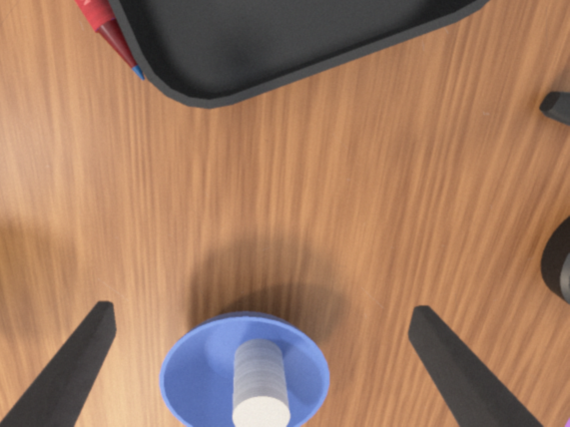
- fingertip distance (the bowl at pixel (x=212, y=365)): 18.2cm.
- lateral correction for the spot at pixel (x=112, y=126): Left.
- axial distance tip to the cylinder: 6.7cm.
